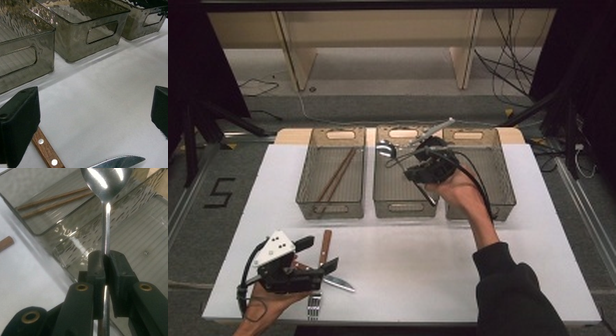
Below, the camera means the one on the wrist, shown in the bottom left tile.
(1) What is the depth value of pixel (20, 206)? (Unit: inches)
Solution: 12.9 in
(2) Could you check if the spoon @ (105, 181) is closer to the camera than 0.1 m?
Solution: yes
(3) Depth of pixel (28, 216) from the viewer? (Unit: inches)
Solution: 12.4 in
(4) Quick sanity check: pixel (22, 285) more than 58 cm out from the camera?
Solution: no
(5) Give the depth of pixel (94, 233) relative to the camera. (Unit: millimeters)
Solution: 250 mm
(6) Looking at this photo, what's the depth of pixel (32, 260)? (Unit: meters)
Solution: 0.279 m
